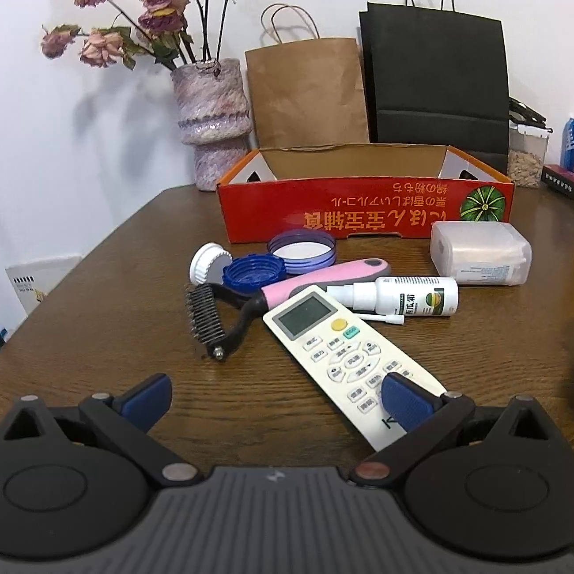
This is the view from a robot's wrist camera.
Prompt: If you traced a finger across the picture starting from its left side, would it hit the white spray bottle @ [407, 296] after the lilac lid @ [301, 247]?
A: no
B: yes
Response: B: yes

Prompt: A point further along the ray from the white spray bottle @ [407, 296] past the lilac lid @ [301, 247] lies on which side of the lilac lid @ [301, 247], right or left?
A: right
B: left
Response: B: left

